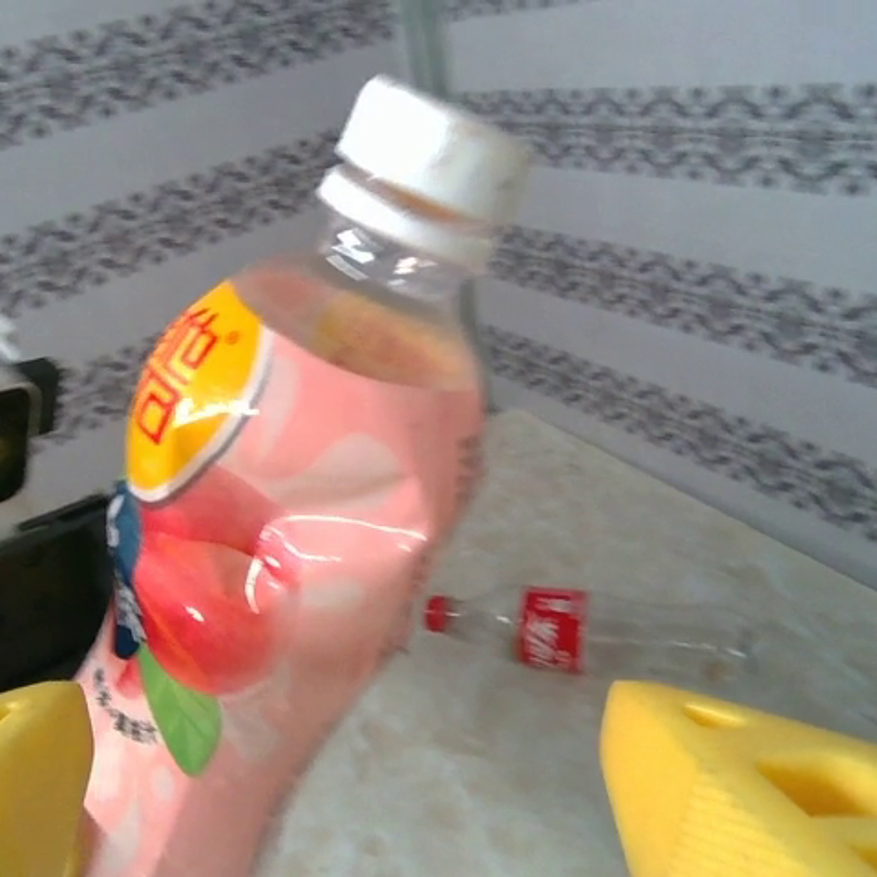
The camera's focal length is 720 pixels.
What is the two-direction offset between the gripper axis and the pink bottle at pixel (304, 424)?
left by 0.007m; up by 0.023m
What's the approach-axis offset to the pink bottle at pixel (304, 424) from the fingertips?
approx. 0.042m
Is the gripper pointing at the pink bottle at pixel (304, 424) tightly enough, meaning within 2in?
yes
